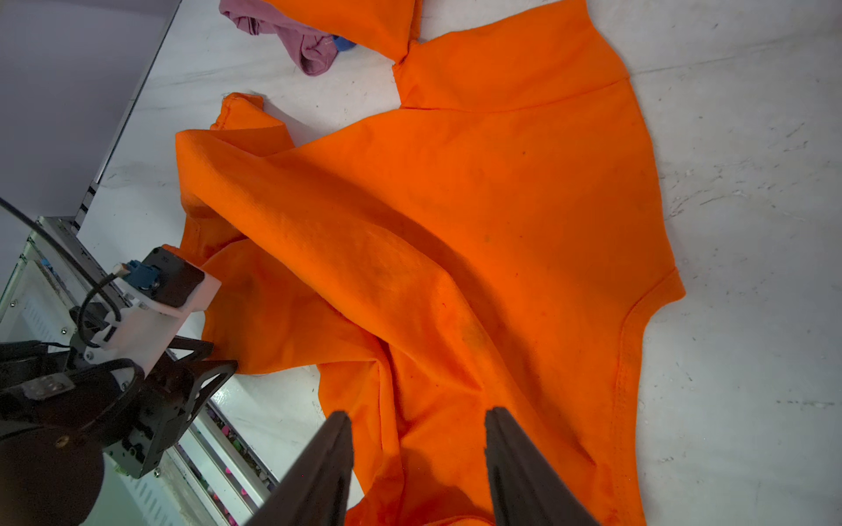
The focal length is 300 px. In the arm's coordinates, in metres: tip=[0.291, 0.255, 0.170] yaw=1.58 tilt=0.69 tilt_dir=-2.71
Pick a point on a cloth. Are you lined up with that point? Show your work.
Cloth: pixel (442, 253)
Going straight down, the gripper lands at: (475, 359)
Offset right in the image ~ -0.027 m
Offset up in the image ~ 0.078 m
Image right, in the arm's axes = (cos(yaw), sin(yaw)) = (cos(1.58), sin(1.58)) = (-0.009, 1.000)
Image up, in the arm's axes = (-sin(yaw), cos(yaw)) = (-1.000, -0.009)
Move = offset right * image right + offset up * image up = -0.027 * (-0.009, 1.000) + 0.078 * (-1.000, -0.009) = (-0.078, -0.028) m
New position = tip + move = (0.291, 0.255) + (-0.078, -0.028) = (0.213, 0.227) m
Distance to move = sqrt((-0.078)**2 + (-0.028)**2) = 0.083 m
Lined up (within 0.02 m)? 0.083 >= 0.02, so no
